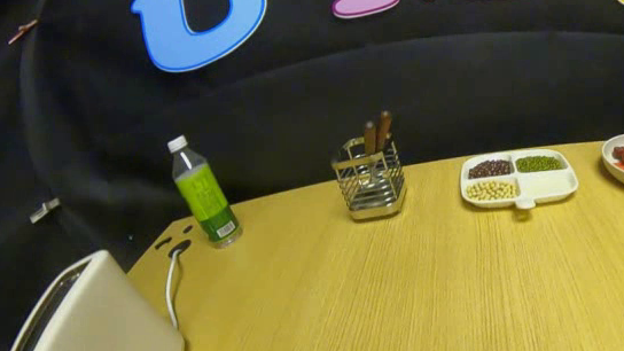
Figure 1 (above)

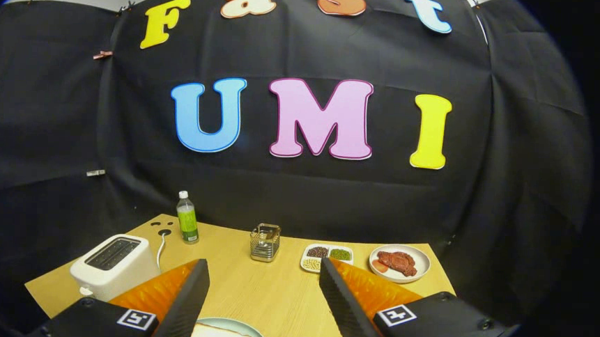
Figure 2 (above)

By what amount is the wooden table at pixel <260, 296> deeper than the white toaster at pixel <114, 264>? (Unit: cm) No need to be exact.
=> 18
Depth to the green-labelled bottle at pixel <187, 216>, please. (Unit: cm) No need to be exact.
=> 67
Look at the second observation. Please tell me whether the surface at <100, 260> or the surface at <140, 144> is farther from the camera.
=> surface at <140, 144>
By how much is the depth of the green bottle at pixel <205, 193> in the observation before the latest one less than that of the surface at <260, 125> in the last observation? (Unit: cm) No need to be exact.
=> 16
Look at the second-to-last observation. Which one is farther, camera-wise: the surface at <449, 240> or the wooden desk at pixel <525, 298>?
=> surface at <449, 240>
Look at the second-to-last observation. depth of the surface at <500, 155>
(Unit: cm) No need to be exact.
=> 53
